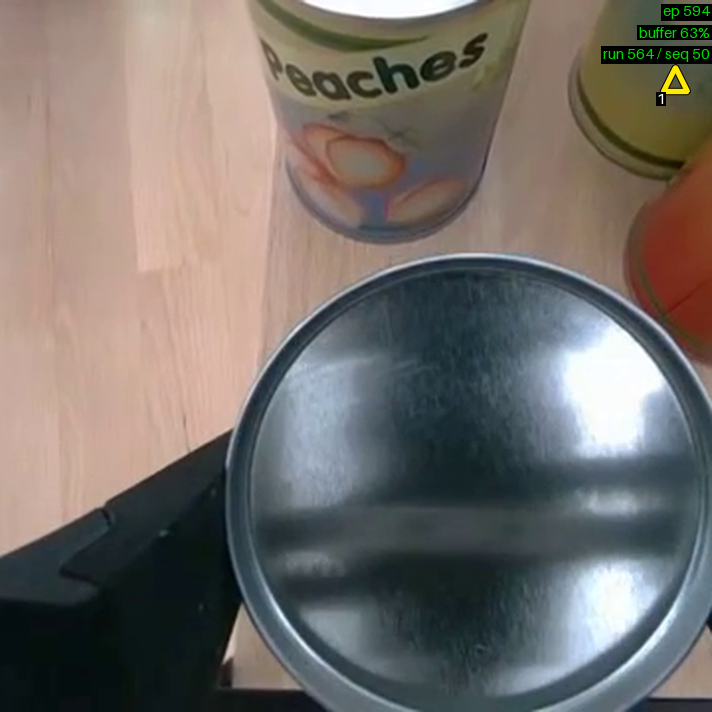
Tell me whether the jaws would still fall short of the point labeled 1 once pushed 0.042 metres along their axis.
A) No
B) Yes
B
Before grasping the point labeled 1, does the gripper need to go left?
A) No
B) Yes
A
